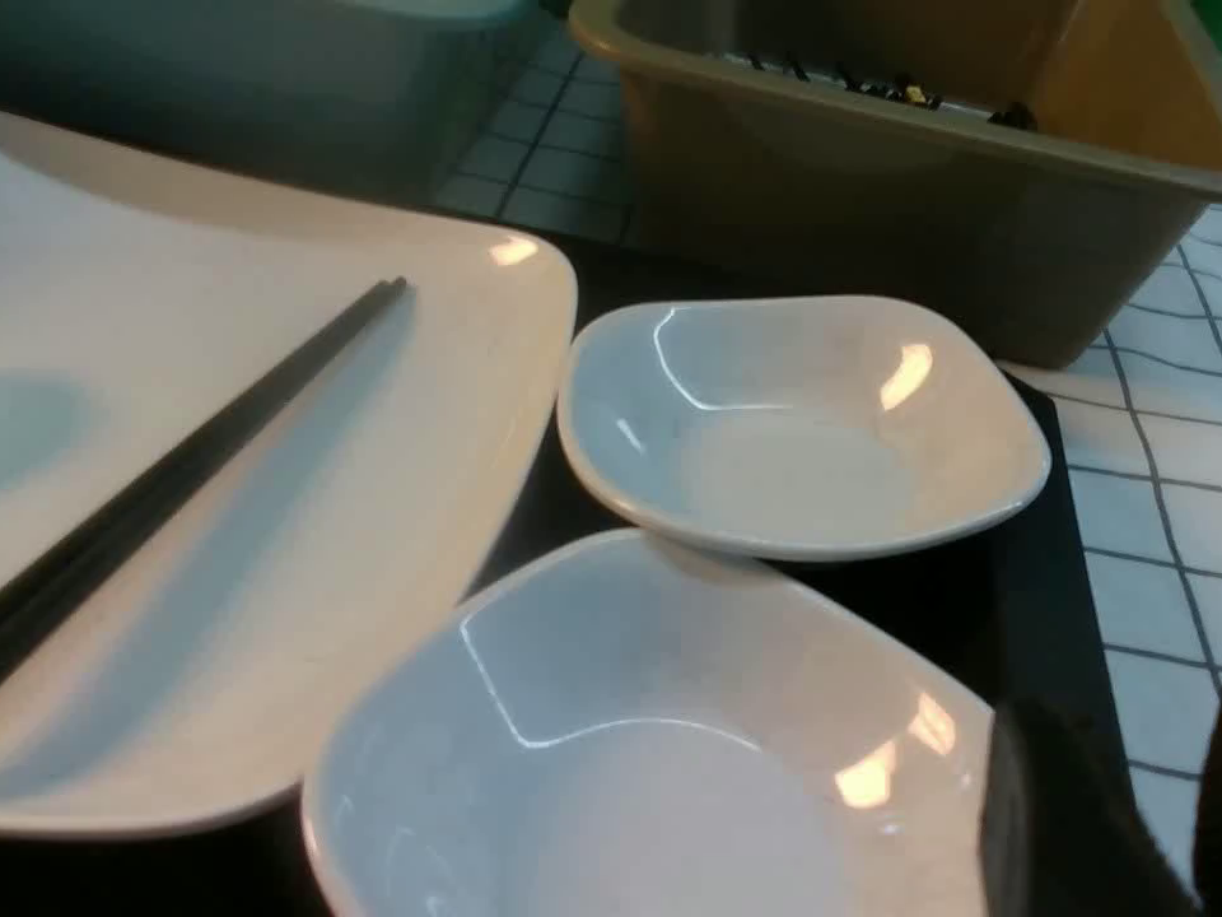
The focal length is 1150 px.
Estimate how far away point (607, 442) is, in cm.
32.8
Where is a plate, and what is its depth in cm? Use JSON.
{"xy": [665, 743], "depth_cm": 27.4}
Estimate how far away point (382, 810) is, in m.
0.23
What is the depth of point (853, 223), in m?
0.41
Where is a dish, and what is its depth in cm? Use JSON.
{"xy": [806, 428], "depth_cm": 37.6}
